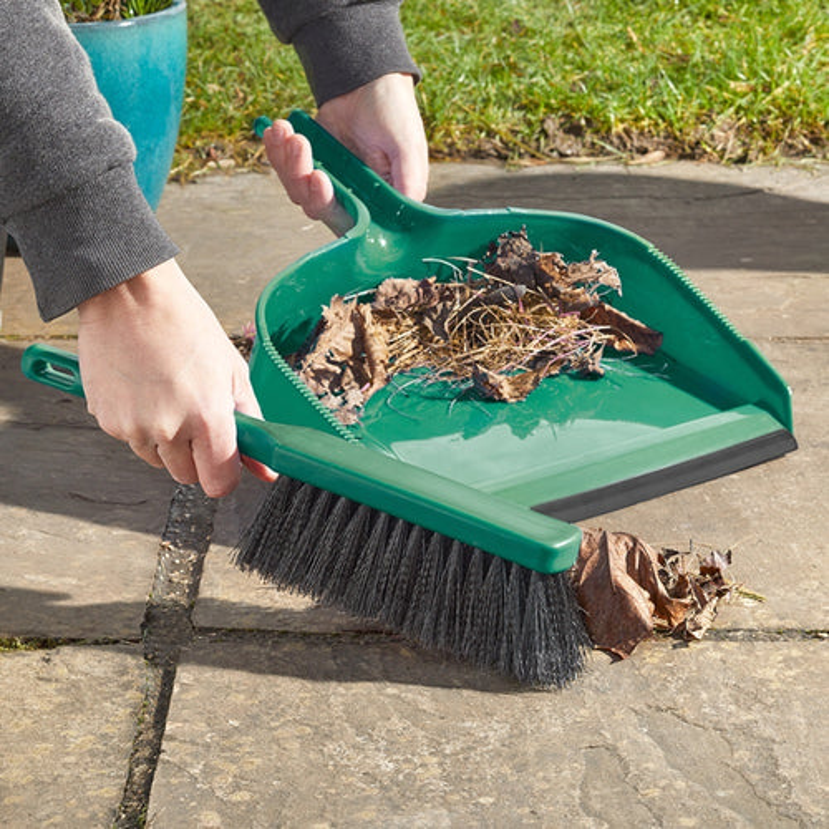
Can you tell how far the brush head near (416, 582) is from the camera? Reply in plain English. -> I'd estimate 112.9 cm.
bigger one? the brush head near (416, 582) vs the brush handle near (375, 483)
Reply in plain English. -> Going with the brush handle.
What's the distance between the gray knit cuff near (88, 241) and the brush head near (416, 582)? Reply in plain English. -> That's roughly 27.7 cm.
